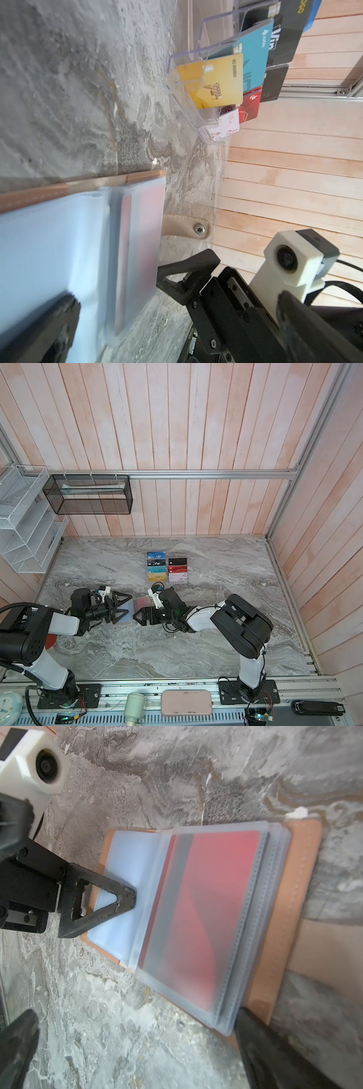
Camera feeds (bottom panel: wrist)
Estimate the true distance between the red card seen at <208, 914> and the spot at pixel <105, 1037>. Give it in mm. It's about 126 mm.
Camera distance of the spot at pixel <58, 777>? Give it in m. Roughly 0.144 m from the viewpoint.
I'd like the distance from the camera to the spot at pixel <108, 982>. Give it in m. About 0.163 m.
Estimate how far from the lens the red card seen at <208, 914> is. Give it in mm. Close to 113 mm.
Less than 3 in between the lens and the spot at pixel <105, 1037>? No.
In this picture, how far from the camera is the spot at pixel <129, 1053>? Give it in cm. Maybe 13.9 cm.
